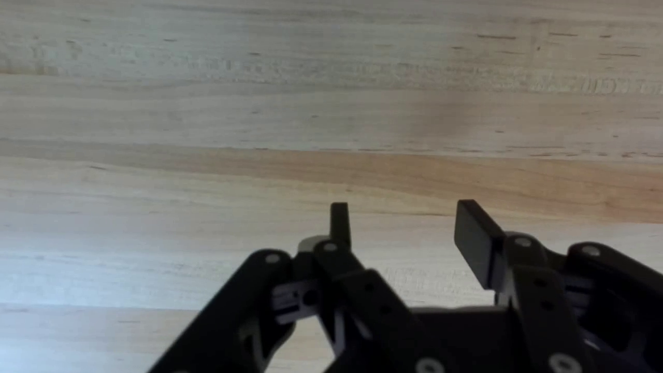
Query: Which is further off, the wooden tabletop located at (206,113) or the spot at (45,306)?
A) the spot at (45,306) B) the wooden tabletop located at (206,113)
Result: A
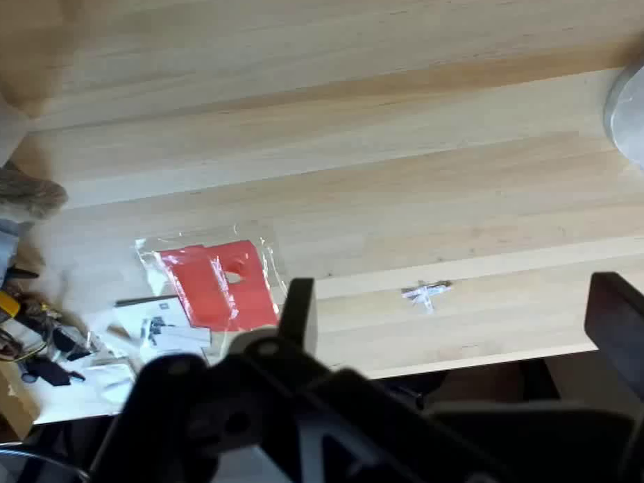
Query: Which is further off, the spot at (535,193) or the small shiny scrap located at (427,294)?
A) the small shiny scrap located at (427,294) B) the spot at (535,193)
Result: A
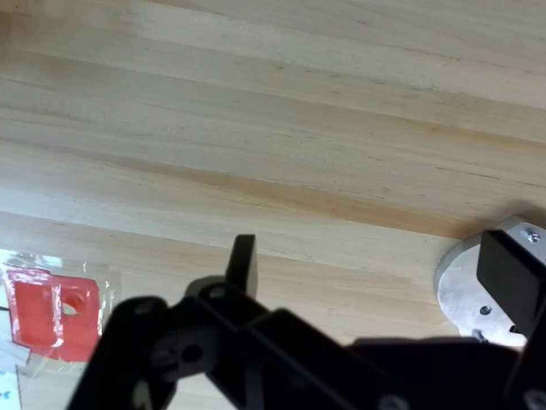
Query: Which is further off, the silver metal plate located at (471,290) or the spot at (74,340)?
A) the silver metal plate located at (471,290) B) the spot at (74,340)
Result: B
